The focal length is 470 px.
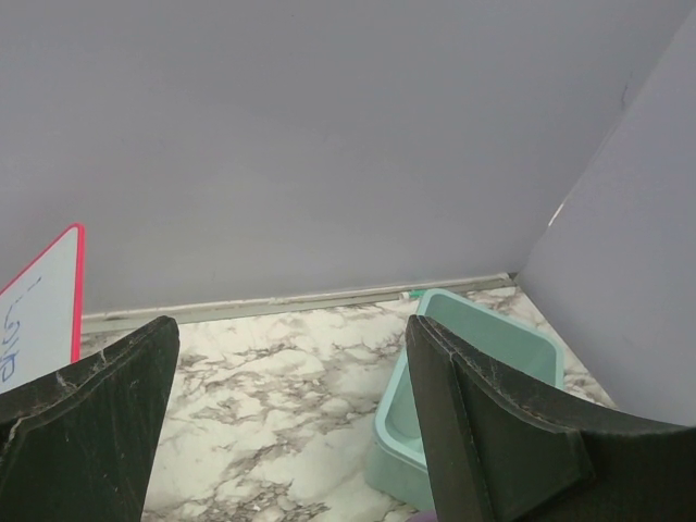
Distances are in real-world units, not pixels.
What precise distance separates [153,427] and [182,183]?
53.6 centimetres

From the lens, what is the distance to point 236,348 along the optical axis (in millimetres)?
732

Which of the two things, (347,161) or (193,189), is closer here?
(193,189)

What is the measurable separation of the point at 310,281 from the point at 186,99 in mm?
399

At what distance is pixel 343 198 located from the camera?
0.730 meters

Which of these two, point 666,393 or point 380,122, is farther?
point 666,393

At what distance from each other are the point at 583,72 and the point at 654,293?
0.379 m

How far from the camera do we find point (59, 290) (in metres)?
0.465

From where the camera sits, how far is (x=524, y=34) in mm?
637

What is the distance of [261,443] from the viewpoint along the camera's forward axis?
0.627 m

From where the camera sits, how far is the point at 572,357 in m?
0.905

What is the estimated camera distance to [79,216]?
23.17 inches

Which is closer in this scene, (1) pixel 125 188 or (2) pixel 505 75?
(1) pixel 125 188

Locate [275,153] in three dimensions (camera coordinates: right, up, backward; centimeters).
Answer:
(-9.8, 14.4, -63.0)

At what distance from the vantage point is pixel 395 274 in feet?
3.015

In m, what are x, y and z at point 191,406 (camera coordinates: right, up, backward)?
(-0.218, -0.203, -0.640)

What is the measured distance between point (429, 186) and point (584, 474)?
2.447 feet
